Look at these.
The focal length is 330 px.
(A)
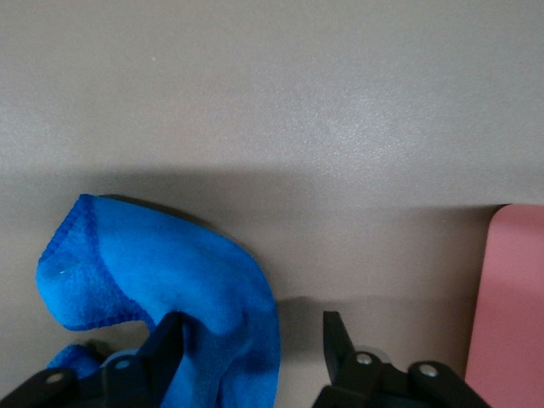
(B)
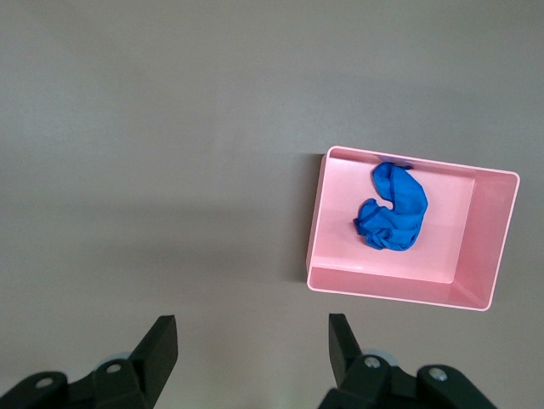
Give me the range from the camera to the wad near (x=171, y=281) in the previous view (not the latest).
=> 14.1 cm
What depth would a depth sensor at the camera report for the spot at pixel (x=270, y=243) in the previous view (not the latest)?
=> 16.8 cm
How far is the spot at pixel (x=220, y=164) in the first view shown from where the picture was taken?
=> 16.2 cm
